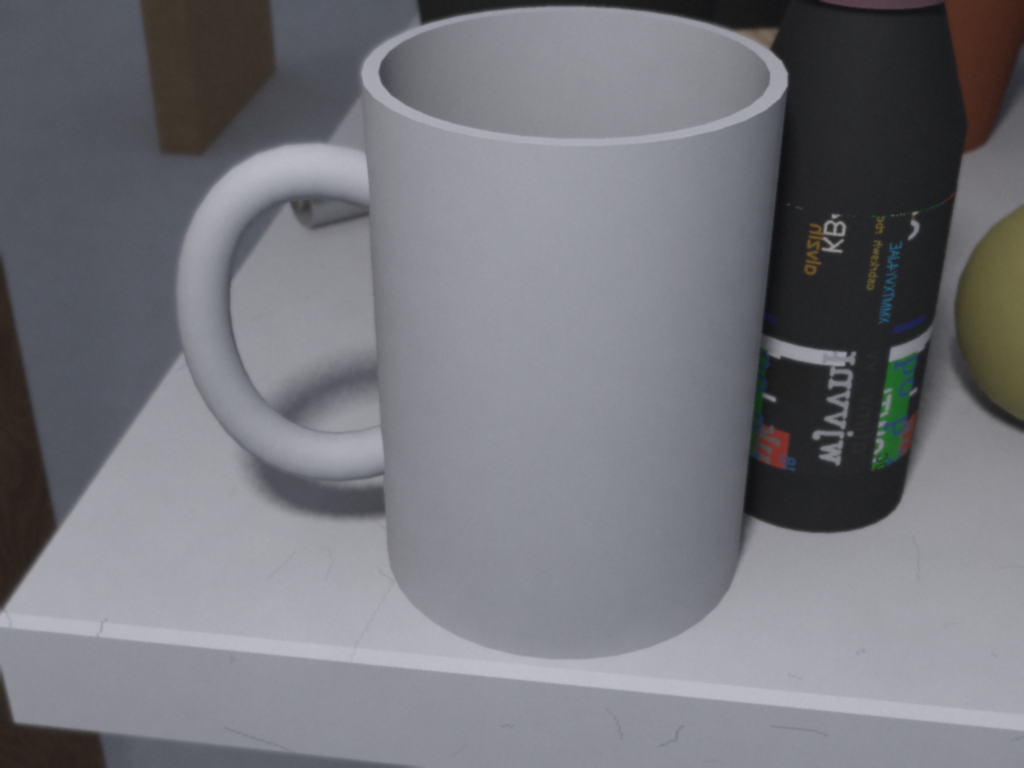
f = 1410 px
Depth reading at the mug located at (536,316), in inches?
Looks like 9.1 in.

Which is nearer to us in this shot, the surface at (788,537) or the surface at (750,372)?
It looks like the surface at (750,372) is nearer.

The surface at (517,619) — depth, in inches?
It's about 10.4 in away.

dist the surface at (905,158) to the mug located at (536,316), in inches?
Roughly 3.1 in in a straight line.

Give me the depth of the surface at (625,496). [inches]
It's about 9.8 in away.

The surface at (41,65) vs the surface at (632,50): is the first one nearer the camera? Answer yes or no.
No.

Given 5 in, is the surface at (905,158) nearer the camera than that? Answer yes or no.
No.

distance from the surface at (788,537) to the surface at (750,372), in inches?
About 2.2 in, straight-line.

